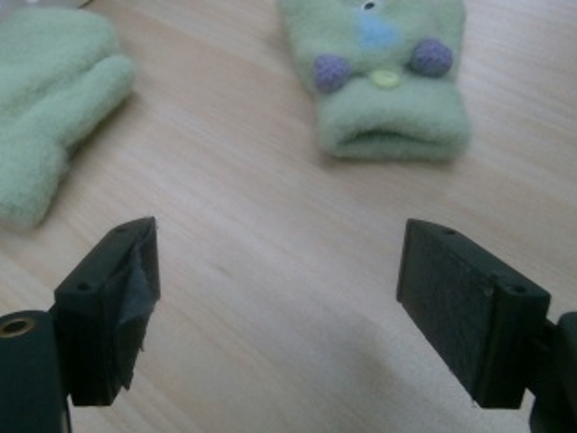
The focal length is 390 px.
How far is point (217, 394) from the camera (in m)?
0.122
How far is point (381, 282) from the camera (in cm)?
13.5
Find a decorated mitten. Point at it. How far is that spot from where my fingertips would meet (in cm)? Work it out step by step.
Where the fingertips would meet: pixel (273, 239), depth ≈ 11.2 cm
Decorated mitten: pixel (374, 49), depth ≈ 16.4 cm
Ahead = object depth − fingertip depth = 16.4 − 11.2 = 5.2 cm
Right of the fingertips ≈ 4.6 cm
Down from the fingertips ≈ -7.6 cm
Distance = √(ahead² + right² + down²) = √(5.2² + 4.6² + (-7.6)²) = 10.3 cm
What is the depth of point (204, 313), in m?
0.135
